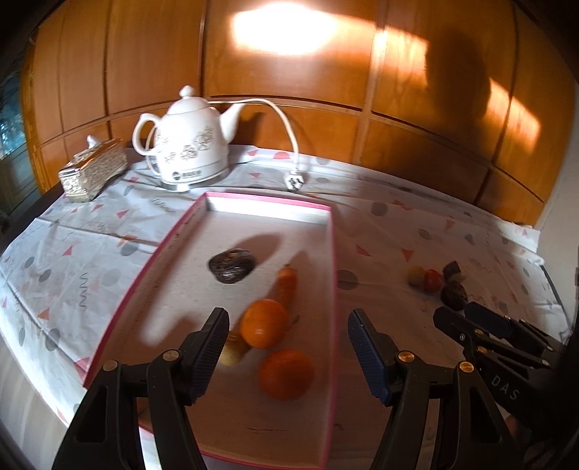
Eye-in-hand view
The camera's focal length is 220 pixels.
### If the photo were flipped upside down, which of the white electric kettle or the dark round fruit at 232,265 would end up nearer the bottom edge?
the white electric kettle

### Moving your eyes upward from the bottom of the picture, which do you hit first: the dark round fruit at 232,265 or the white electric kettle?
the dark round fruit

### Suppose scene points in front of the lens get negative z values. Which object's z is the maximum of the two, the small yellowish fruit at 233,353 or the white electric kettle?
the small yellowish fruit

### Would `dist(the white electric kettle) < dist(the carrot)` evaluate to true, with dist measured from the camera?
no

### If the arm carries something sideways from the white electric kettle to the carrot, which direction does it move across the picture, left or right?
right

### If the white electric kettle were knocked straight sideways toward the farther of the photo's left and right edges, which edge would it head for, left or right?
right

